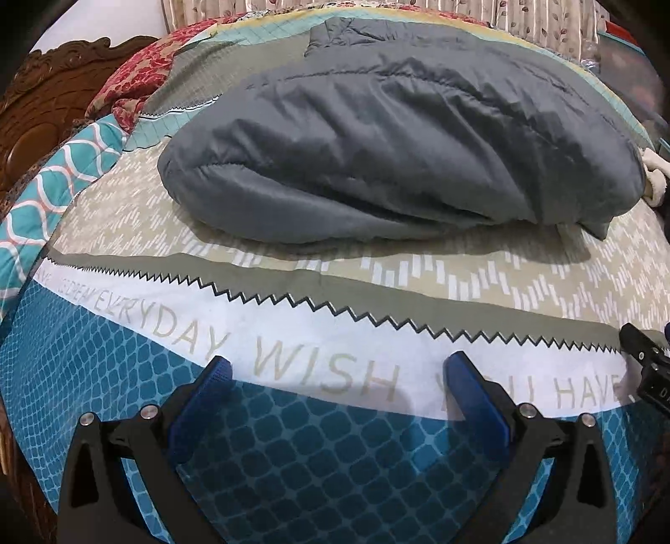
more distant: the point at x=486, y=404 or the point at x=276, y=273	the point at x=276, y=273
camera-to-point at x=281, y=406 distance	3.9 in
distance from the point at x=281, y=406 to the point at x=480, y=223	5.3 in
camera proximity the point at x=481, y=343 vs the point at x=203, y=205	the point at x=481, y=343
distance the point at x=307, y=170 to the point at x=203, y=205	2.7 in
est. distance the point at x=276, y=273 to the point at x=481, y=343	4.4 in
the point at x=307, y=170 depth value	4.3 in
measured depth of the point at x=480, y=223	4.8 in
